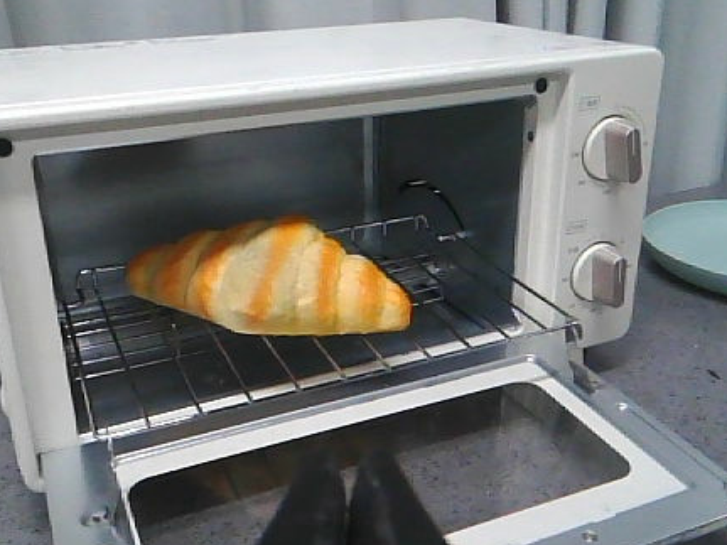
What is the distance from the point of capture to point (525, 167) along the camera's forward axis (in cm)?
46.5

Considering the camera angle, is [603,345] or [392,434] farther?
[603,345]

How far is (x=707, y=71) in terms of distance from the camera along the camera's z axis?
86.1 cm

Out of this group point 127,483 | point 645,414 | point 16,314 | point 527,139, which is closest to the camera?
point 16,314

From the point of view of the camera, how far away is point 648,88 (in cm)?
45.5

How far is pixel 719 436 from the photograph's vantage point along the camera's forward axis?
0.469 metres

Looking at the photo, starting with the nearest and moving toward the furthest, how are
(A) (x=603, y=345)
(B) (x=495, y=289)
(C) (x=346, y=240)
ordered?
1. (B) (x=495, y=289)
2. (A) (x=603, y=345)
3. (C) (x=346, y=240)

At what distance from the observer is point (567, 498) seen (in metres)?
0.368

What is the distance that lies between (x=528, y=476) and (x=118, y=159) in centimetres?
31.8

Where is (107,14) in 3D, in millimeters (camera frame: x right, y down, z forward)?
(-182, -183, 591)

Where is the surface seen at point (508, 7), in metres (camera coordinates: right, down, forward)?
(0.127, -0.232, 0.735)

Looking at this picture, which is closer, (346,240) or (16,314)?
(16,314)

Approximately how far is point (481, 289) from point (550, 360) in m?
0.080

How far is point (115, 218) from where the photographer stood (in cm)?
54.6

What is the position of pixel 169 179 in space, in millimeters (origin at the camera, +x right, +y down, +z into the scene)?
(-130, -62, 557)

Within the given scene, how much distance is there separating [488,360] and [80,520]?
232 mm

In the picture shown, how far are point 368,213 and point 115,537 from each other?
13.46 inches

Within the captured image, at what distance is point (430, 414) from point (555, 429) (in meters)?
0.079

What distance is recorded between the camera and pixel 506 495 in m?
0.424

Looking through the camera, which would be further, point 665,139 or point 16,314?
point 665,139

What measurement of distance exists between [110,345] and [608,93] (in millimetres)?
329

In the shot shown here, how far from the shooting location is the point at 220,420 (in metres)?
0.422

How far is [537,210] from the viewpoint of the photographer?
0.469 metres
